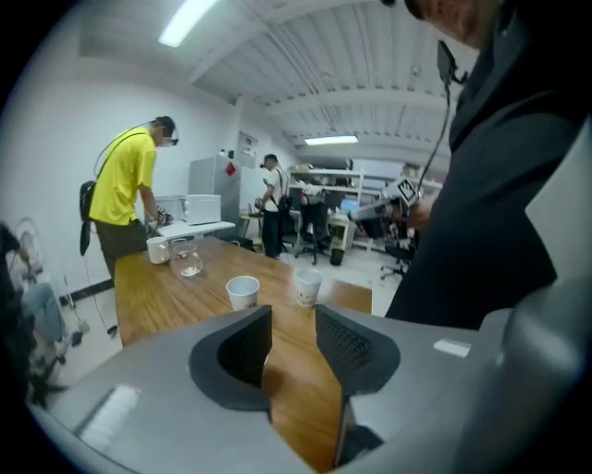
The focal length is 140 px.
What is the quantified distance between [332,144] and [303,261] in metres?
3.156

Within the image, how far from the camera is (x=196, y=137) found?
1458 millimetres

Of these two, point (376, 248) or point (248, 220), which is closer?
point (248, 220)

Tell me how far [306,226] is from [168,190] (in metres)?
2.073

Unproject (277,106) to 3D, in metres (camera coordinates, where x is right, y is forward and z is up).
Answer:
(-0.333, 2.022, 2.367)

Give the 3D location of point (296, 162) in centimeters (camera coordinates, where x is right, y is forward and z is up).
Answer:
(4.1, 382.7, 213.7)

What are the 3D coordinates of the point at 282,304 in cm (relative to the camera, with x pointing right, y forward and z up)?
(-3.4, 35.9, -19.1)

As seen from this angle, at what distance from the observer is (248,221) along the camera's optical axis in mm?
2249

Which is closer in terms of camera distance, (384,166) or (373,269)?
(373,269)

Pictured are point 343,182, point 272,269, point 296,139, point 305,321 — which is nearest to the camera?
point 305,321

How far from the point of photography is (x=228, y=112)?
5.657 ft

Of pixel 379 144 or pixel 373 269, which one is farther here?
pixel 379 144

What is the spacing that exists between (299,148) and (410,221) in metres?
4.226

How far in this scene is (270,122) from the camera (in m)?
2.461

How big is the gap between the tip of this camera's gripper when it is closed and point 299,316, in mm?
259

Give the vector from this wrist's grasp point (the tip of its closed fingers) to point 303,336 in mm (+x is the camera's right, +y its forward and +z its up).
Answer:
(11, 153, -167)

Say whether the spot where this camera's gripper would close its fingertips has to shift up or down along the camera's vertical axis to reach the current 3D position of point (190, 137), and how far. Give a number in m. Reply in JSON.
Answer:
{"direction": "up", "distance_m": 1.370}

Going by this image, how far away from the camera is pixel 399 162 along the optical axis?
278.3 centimetres

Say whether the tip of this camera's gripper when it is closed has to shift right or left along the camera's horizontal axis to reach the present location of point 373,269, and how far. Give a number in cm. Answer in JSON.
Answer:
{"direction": "right", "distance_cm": 134.0}

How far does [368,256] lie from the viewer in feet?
8.853

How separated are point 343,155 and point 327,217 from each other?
7.267 ft

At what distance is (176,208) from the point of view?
3.671 ft

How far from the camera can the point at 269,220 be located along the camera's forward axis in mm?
1956

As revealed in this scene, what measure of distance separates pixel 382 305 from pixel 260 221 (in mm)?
2112

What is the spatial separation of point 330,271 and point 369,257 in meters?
1.145

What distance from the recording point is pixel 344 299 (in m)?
0.392

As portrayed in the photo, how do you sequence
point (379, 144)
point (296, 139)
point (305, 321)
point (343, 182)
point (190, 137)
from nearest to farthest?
1. point (305, 321)
2. point (190, 137)
3. point (379, 144)
4. point (296, 139)
5. point (343, 182)
